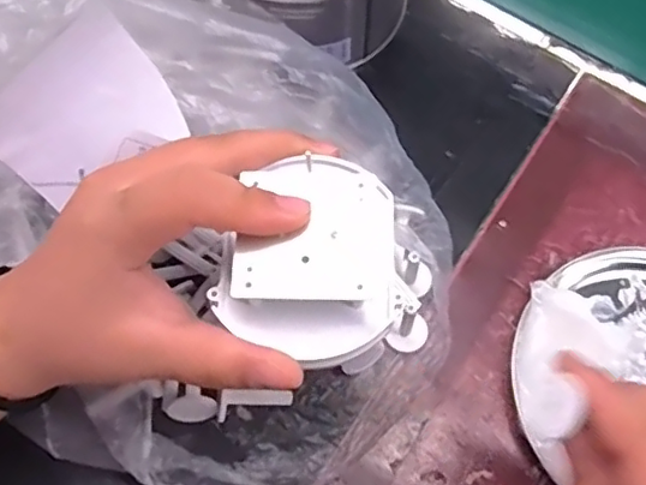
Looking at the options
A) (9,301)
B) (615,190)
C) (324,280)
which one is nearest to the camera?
(324,280)

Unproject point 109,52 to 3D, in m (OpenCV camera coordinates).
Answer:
(-0.086, -0.078, 0.277)

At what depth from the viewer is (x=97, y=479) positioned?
0.943ft

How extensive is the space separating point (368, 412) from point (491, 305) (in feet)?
0.255

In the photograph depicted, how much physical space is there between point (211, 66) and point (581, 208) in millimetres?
196

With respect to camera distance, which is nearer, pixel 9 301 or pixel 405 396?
pixel 9 301

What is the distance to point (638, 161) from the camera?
1.158 feet

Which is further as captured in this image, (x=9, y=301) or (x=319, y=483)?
(x=319, y=483)

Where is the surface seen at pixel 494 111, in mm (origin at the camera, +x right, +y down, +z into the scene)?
(95, -73, 364)

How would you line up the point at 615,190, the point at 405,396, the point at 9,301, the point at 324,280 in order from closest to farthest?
the point at 324,280 → the point at 9,301 → the point at 405,396 → the point at 615,190

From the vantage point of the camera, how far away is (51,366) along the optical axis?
0.237m

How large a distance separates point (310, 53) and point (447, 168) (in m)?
0.099

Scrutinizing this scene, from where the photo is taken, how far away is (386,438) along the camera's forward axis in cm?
29.4

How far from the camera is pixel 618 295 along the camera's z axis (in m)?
0.320

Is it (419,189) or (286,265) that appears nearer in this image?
(286,265)

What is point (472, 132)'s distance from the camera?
35.9 cm

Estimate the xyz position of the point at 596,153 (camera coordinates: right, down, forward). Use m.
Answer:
(0.148, -0.049, 0.354)

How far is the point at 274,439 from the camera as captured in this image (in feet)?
0.966

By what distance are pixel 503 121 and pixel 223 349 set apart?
0.725 ft

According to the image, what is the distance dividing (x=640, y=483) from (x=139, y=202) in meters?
0.160

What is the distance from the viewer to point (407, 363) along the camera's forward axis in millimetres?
307

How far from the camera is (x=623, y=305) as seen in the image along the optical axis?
31.8cm

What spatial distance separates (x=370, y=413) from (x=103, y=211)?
0.151 m
